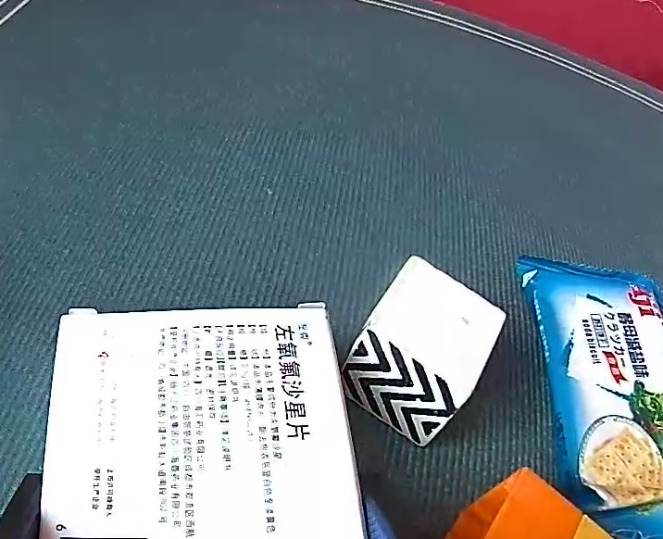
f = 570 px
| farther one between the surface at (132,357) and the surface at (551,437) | The surface at (551,437) |
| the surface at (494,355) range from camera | 17.7 cm |
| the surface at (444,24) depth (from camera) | 35.5 cm |
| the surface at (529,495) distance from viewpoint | 11.0 cm |
